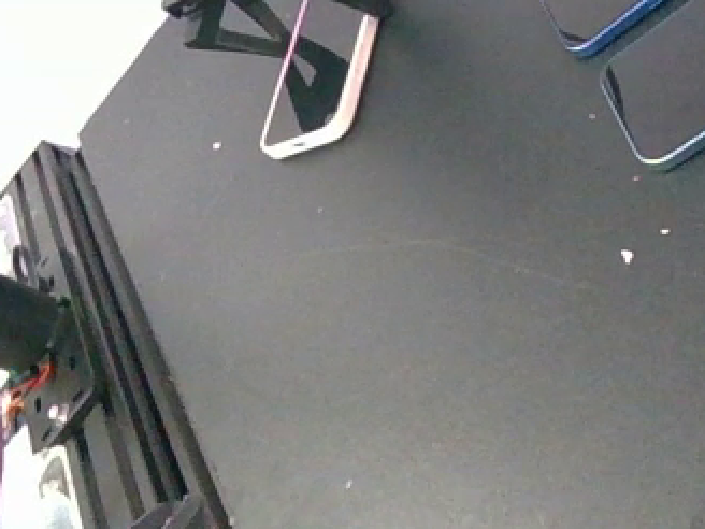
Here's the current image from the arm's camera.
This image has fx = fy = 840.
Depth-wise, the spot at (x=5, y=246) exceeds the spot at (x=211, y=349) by 301 mm.
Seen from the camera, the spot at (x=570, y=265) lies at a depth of 353 mm.
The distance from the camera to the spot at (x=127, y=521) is 492 mm.
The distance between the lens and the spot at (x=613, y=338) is 323 mm.
